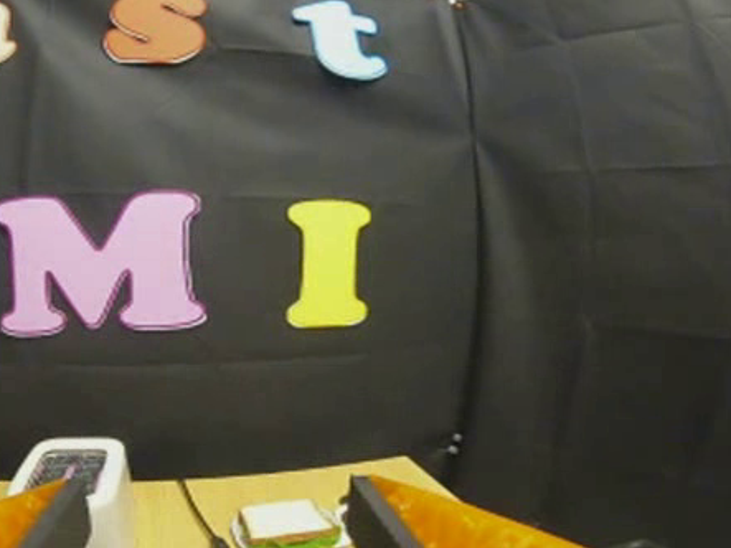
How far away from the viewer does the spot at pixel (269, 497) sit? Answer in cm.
Approximately 70.8 cm.
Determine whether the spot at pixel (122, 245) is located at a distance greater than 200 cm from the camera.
No.
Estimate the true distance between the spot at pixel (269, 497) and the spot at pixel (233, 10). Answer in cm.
It's about 98.2 cm.
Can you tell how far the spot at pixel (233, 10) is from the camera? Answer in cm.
79.9 cm from the camera.
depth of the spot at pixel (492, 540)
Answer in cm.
About 9.8 cm.
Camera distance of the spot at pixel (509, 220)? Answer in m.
Approximately 0.967 m.
